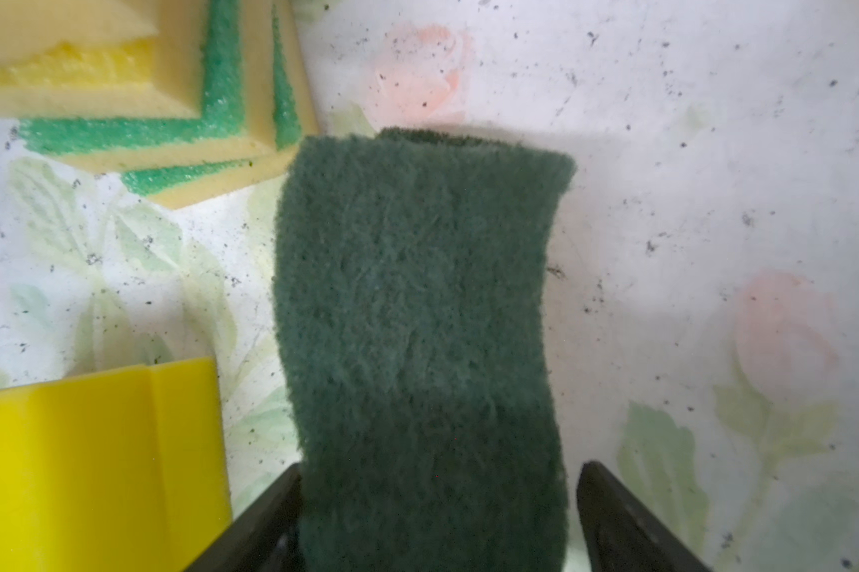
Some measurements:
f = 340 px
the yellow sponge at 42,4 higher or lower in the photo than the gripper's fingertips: higher
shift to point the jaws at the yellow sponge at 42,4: left by 0.071 m, up by 0.103 m
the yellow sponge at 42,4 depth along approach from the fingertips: 0.016 m
